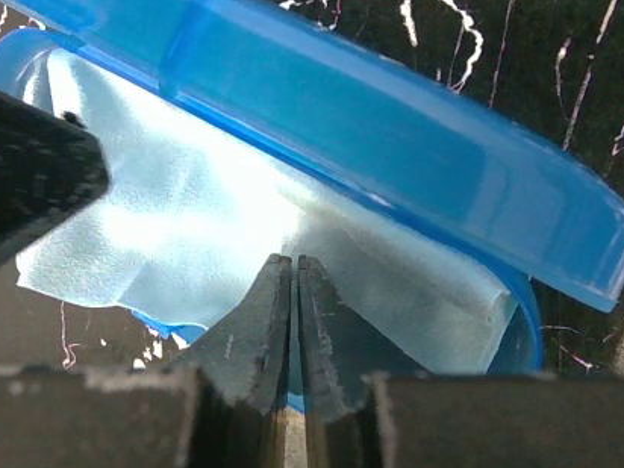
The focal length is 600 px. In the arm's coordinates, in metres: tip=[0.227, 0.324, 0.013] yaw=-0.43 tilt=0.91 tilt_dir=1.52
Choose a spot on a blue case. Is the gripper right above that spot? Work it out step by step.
Blue case: at (409, 150)
Spot straight below the gripper: (304, 271)
Offset right in the picture ≈ 0.044 m
Offset up in the picture ≈ 0.028 m
Picture right, in the arm's axes = (cos(yaw), sin(yaw)) = (cos(-0.43), sin(-0.43)) = (0.909, -0.417)
Picture up, in the arm's axes = (-sin(yaw), cos(yaw)) = (0.417, 0.909)
Move = offset right × picture right + offset up × picture up = 0.044 × (0.909, -0.417) + 0.028 × (0.417, 0.909) = (0.052, 0.007) m
Goal = tip + move = (0.227, 0.324) + (0.052, 0.007) = (0.279, 0.331) m
Distance to move = √(0.052² + 0.007²) = 0.052 m
Lined up (within 0.02 m)? 0.052 ≥ 0.02, so no
